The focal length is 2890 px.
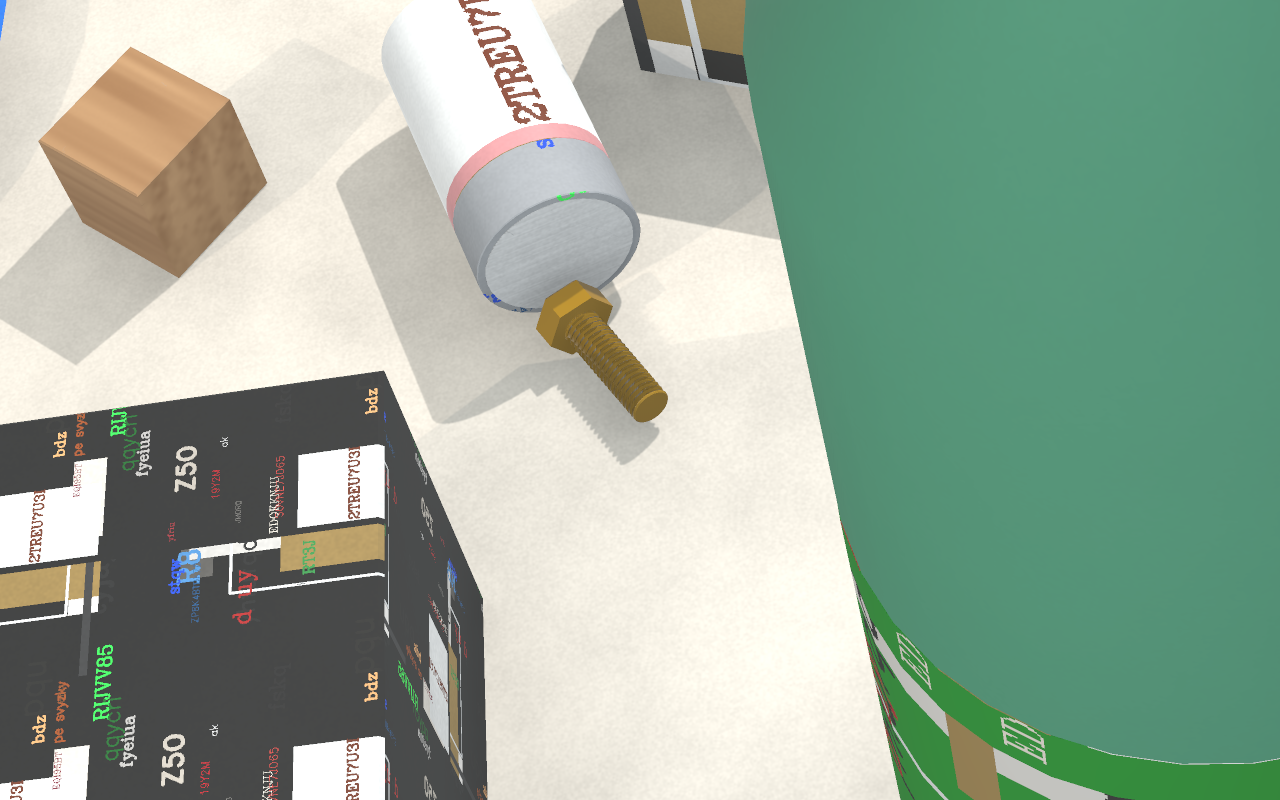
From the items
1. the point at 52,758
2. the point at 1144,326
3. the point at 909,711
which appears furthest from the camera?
the point at 52,758

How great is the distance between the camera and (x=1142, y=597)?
0.948 feet

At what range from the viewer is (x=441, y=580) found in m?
0.489

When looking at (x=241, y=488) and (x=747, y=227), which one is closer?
(x=241, y=488)

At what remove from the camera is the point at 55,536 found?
1.500ft

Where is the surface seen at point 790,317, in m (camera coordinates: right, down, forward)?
(0.029, -0.016, 0.551)

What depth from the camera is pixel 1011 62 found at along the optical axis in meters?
0.247

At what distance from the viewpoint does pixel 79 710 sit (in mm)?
439

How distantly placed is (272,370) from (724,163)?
98mm

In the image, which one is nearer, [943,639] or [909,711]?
[943,639]

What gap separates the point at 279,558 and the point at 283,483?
0.54 inches

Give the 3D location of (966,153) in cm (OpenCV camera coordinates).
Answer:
(2.9, -2.2, 25.3)

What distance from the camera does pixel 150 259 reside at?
0.583 metres

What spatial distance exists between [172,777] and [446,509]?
0.121 m

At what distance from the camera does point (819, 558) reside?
20.48 inches

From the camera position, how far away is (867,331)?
276 mm

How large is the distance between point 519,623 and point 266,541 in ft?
0.276
